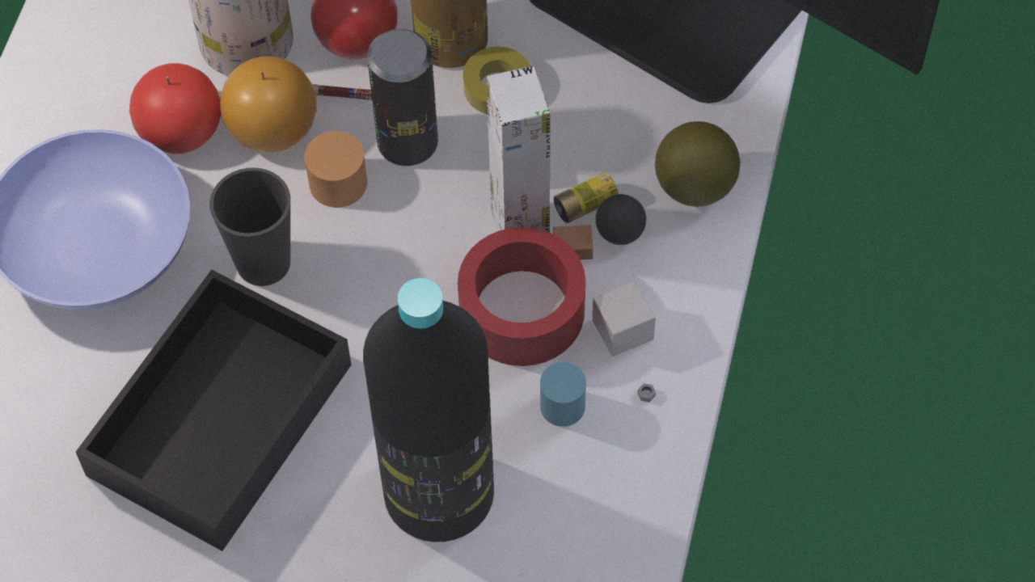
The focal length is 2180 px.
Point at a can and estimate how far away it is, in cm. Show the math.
Location: (403, 96)
Endpoints: (371, 101), (434, 94)
Size in pixels = √((434 − 371)² + (101 − 94)²) = 63 px
Real size ≈ 5.2 cm
Depth = focal length × real size ÷ size in pixels = 2180 × 5.2 ÷ 63 = 179.9 cm
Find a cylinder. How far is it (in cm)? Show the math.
Location: (335, 169)
Endpoints: (330, 131), (341, 206)
Size in pixels = √((341 − 330)² + (206 − 131)²) = 76 px
Real size ≈ 6.4 cm
Depth = focal length × real size ÷ size in pixels = 2180 × 6.4 ÷ 76 = 183.6 cm
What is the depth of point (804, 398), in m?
2.77
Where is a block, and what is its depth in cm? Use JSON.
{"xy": [577, 239], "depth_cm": 182.8}
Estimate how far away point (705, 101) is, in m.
1.91
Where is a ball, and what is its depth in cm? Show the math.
Location: (697, 163)
Endpoints: (655, 164), (740, 164)
Size in pixels = 740 − 655 = 85 px
Real size ≈ 7.1 cm
Depth = focal length × real size ÷ size in pixels = 2180 × 7.1 ÷ 85 = 182.1 cm
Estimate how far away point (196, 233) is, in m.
1.85
